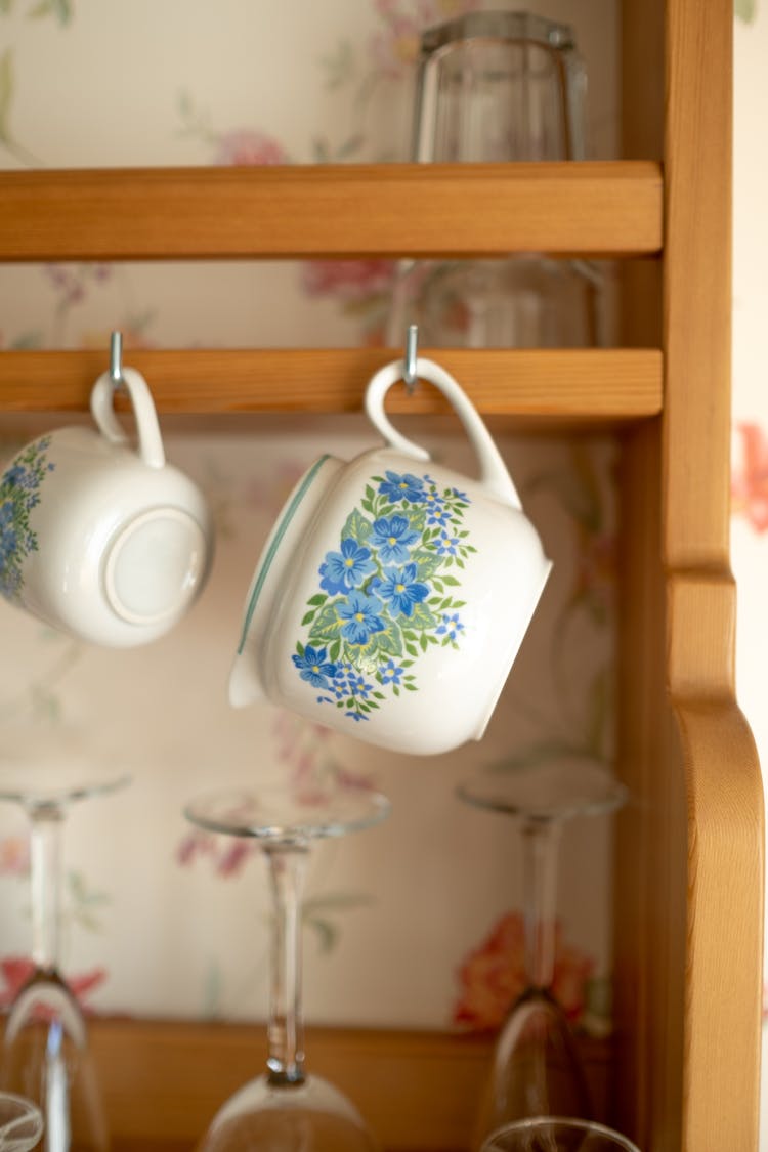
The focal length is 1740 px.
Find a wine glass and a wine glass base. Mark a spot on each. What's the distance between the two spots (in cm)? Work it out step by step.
Wine glass: at (538, 1010), depth ~ 63.5 cm
Wine glass base: at (288, 813), depth ~ 65.0 cm
Offset in the image plane ~ 11.5 cm
Depth offset = 65.0 - 63.5 = 1.5 cm
Total distance = sqrt(offset in the image plane**2 + depth offset**2) = sqrt(11.5**2 + 1.5**2) = 11.6 cm
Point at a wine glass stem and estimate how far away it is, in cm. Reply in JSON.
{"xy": [286, 965], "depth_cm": 61.9}
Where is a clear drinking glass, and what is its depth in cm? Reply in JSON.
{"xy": [498, 125], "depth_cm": 65.1}
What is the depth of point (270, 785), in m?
0.700
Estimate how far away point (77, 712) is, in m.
0.704
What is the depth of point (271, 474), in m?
0.695
